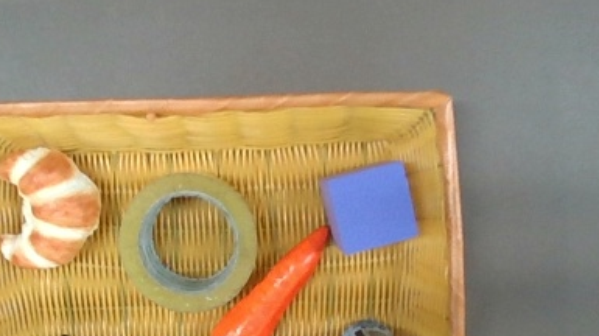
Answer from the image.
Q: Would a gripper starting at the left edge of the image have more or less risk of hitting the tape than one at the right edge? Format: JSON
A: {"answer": "more"}
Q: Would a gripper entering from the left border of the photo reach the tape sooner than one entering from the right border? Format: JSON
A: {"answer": "yes"}
